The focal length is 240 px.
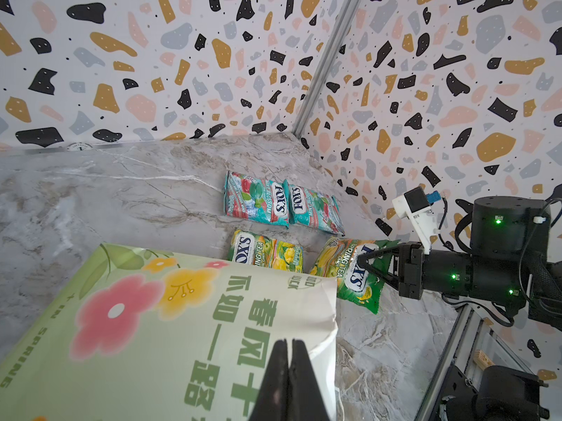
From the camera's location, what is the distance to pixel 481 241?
0.274 meters

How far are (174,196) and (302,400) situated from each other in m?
0.479

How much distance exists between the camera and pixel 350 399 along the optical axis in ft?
1.172

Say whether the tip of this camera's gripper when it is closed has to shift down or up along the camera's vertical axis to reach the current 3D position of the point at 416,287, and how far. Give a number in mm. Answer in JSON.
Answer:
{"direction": "down", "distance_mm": 43}

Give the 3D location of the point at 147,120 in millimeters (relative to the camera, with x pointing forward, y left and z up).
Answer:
(554, 296, 186)

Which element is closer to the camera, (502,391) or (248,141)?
(502,391)

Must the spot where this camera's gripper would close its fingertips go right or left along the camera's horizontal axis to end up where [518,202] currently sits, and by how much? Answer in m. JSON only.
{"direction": "right", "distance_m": 0.274}

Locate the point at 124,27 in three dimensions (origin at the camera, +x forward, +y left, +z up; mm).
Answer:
(429, 261, 287)

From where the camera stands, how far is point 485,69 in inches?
19.80

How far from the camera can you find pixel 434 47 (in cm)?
55.7

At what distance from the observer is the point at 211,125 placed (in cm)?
66.1

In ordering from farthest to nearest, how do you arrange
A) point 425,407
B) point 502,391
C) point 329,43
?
point 329,43 → point 425,407 → point 502,391

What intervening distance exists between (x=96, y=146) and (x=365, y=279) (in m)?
0.580

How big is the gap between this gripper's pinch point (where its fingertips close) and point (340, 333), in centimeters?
38.2

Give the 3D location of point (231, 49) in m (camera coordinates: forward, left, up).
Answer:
(0.559, 0.109, 0.339)

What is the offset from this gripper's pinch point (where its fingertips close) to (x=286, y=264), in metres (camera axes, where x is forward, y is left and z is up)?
(0.360, -0.007, -0.044)

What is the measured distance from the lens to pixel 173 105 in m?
0.567

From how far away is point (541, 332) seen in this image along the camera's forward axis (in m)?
0.513

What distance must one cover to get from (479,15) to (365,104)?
27.8cm

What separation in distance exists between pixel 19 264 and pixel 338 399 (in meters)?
0.482

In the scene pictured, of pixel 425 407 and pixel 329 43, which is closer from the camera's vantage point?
pixel 425 407

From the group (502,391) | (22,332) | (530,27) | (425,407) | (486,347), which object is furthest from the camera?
(486,347)

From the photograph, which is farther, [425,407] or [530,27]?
[530,27]

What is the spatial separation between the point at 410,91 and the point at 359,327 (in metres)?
0.560

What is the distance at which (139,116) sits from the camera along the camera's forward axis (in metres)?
0.538

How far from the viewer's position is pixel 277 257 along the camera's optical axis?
0.446m

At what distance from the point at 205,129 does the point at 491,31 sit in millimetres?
681
